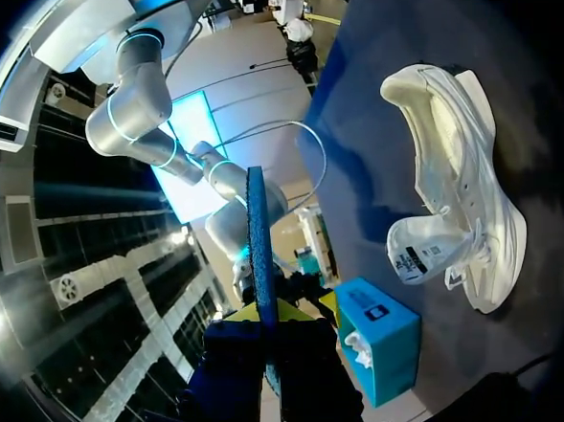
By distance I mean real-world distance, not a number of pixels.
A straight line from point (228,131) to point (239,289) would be 2.05 meters long.
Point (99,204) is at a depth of 3.40 meters.
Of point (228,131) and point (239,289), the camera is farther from point (228,131).
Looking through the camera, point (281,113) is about 2.09 meters away.
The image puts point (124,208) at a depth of 4.26 meters.
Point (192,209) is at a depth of 1.72 meters.
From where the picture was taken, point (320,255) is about 1.81 meters away.
